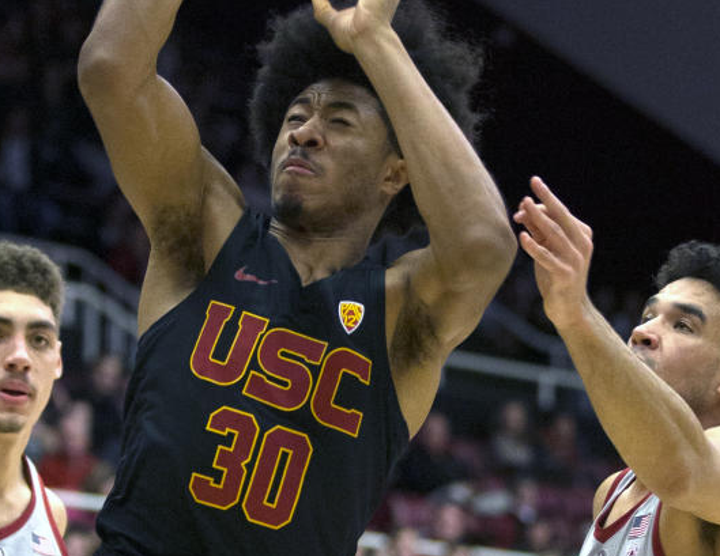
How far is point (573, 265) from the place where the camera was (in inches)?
144

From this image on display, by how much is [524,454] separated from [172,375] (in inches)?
424

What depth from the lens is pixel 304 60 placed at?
405 cm

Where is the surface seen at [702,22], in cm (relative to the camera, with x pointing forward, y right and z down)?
(1862, 356, -266)

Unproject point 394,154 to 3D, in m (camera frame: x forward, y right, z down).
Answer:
(3.86, 0.07, -0.27)

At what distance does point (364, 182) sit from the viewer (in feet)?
12.5

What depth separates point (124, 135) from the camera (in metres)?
3.53

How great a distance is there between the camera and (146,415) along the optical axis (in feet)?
11.5

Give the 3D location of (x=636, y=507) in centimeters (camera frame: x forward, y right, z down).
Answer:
(431, 66, 55)

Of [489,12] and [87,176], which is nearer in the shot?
[87,176]

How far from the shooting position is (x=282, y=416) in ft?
11.5

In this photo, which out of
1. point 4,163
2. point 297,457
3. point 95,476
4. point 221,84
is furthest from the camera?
point 221,84

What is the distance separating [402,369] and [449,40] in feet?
3.24

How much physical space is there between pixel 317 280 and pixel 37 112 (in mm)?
12216

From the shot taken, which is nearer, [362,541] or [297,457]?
[297,457]

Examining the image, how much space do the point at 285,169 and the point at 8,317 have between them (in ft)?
4.75

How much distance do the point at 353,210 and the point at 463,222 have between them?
0.34 meters

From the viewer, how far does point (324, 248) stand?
149 inches

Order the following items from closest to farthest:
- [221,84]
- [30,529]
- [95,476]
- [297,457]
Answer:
[297,457] → [30,529] → [95,476] → [221,84]

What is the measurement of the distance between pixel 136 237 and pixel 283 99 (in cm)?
1084

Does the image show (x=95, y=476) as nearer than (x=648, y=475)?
No

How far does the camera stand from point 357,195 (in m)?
3.81

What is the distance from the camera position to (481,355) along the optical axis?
16.7m
